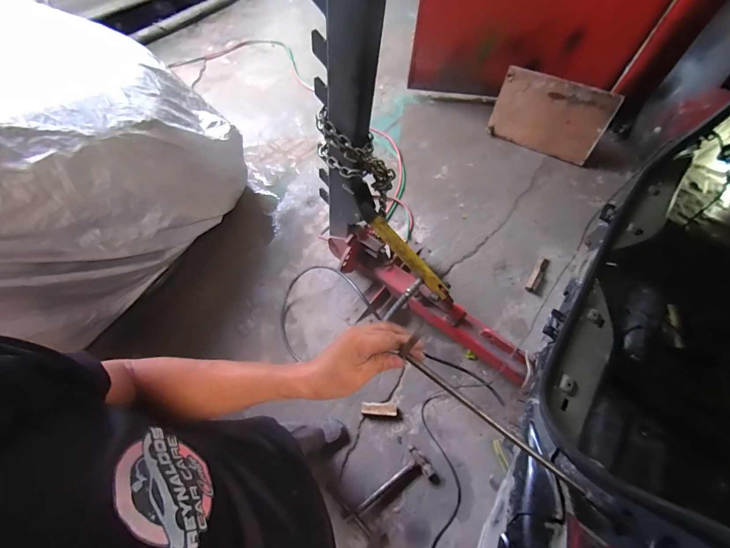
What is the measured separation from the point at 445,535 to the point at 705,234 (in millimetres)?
1265

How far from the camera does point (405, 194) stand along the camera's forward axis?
6.344 ft

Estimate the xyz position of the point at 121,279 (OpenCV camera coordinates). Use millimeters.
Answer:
(-1001, 24, 1327)

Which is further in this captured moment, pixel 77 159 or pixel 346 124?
pixel 77 159

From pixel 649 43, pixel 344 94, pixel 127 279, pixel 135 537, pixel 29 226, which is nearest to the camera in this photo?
pixel 135 537

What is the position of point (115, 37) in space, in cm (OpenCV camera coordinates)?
(-142.1, -134.3, 183.3)

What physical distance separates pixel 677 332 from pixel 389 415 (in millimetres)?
992

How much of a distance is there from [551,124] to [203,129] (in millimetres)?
2022

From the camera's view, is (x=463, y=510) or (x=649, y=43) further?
(x=649, y=43)

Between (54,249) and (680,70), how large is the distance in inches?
121.77

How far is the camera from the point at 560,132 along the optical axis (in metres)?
2.039

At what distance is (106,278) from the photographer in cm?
125.8

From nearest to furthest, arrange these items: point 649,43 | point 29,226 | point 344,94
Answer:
point 344,94
point 29,226
point 649,43

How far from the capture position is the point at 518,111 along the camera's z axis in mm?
2076

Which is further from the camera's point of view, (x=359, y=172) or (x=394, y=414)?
(x=394, y=414)

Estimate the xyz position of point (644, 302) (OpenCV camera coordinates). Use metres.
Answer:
(0.927, 0.096, 1.069)

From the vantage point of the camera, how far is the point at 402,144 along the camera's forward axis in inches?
91.14

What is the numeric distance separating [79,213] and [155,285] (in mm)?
513

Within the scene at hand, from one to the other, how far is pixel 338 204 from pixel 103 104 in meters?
0.892

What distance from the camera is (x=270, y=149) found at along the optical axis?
6.790 ft

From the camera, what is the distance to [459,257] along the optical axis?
173.6 cm

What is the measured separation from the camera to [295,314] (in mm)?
1571

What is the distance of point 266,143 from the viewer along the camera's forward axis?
213.5 cm
